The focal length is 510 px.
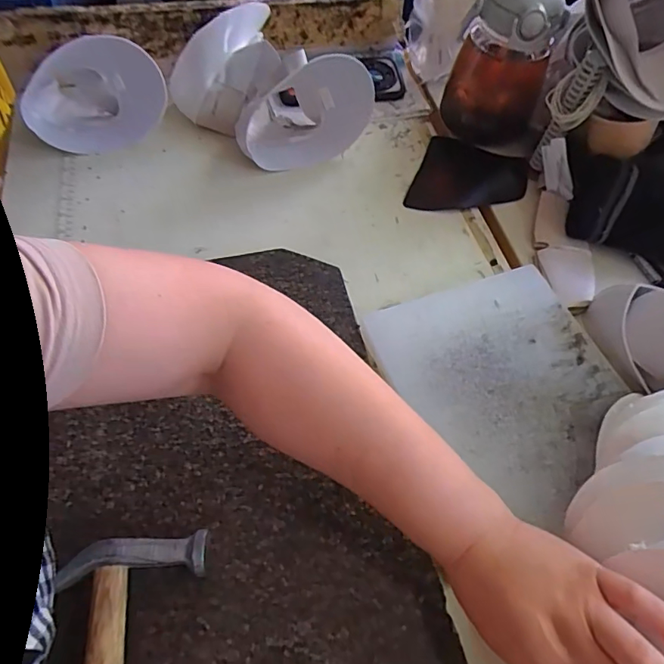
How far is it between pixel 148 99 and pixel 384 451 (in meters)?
0.489

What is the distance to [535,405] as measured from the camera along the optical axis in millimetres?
436

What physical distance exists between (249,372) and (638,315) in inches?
15.00

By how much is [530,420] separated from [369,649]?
0.704 feet

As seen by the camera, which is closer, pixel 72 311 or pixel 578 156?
pixel 72 311

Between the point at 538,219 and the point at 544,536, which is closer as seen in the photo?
the point at 544,536

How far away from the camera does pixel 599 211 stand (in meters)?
0.544

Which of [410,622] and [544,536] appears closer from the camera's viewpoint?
[544,536]

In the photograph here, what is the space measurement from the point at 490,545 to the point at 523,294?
275mm

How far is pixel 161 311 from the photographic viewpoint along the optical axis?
10.38 inches

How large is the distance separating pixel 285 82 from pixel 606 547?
1.693 feet

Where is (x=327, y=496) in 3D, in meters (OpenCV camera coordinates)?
(-0.003, 0.126, 0.392)

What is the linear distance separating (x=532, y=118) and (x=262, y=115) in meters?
0.326

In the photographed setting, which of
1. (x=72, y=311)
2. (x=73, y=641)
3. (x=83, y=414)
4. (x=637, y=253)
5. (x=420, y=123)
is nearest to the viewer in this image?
(x=72, y=311)

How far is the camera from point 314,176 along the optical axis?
0.595 m

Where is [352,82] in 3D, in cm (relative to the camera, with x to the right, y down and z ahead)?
(2.3, -27.7, 56.8)

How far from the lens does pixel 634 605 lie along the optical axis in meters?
0.259

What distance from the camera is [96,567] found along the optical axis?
0.333 m

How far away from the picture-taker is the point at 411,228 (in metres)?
0.576

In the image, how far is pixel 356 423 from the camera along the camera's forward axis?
0.301m

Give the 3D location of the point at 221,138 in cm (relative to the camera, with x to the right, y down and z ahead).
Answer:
(-13.3, -23.4, 61.7)

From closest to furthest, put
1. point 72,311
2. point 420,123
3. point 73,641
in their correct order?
point 72,311 → point 73,641 → point 420,123

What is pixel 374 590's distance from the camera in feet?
1.179
